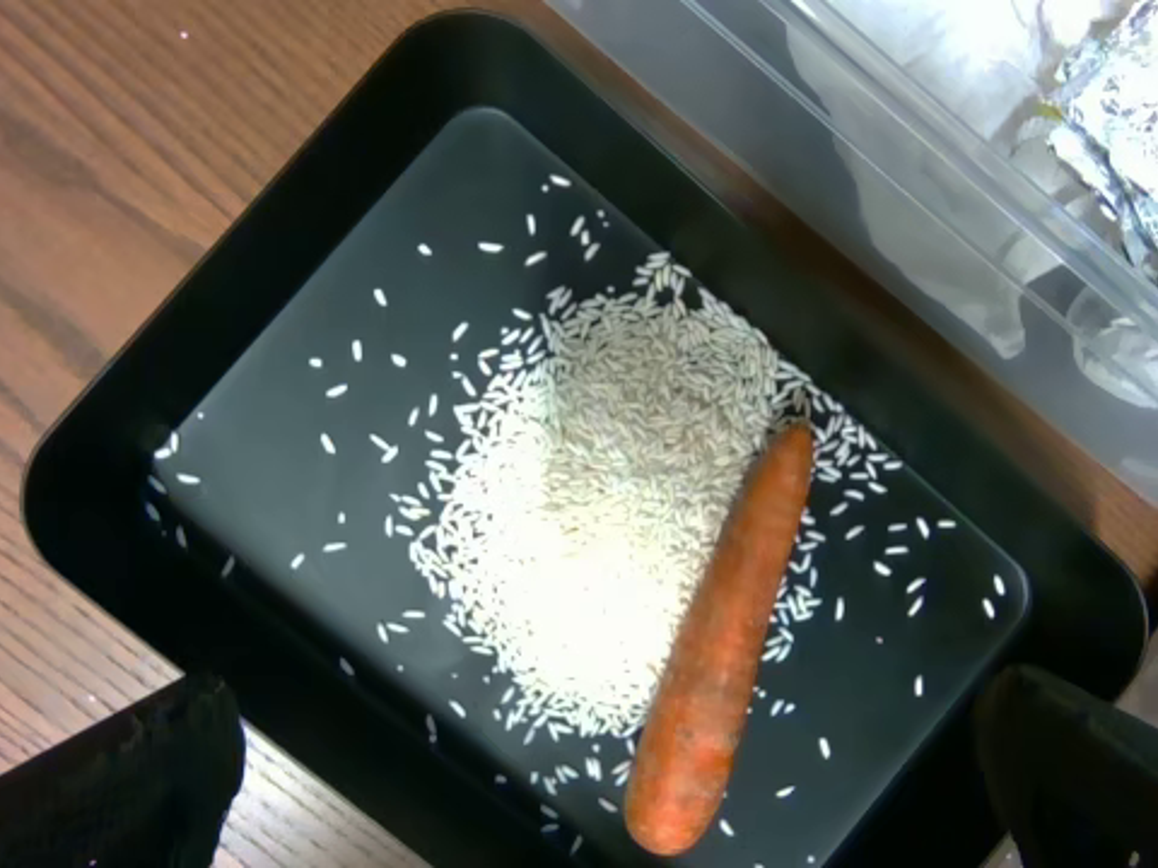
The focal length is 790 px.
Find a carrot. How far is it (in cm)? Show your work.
Pixel: (698, 714)
Opposite edges: (681, 625), (760, 648)
Apparent size = √((760 − 681)² + (648 − 625)²) = 82 px
Real size ≈ 2.4 cm
Distance from the camera = focal length × real size ÷ apparent size = 790 × 2.4 ÷ 82 = 23.1 cm
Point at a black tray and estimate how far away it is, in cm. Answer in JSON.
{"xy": [466, 85], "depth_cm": 23.2}
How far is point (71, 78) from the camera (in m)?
0.235
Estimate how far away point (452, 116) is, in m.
0.240
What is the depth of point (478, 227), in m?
0.243
